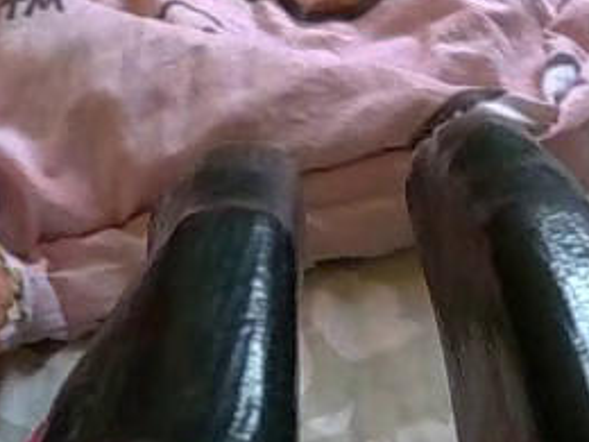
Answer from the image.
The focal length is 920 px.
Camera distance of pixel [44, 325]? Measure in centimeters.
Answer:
Pixel [44, 325] appears at a camera distance of 41.0 centimeters.
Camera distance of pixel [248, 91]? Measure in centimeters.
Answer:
Pixel [248, 91] appears at a camera distance of 43.1 centimeters.
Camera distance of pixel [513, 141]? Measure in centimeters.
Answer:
Pixel [513, 141] appears at a camera distance of 8.5 centimeters.
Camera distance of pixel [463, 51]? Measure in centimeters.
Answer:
Pixel [463, 51] appears at a camera distance of 48.6 centimeters.
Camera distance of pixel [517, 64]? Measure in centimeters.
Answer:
Pixel [517, 64] appears at a camera distance of 47.8 centimeters.
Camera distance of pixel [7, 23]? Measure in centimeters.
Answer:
Pixel [7, 23] appears at a camera distance of 45.5 centimeters.
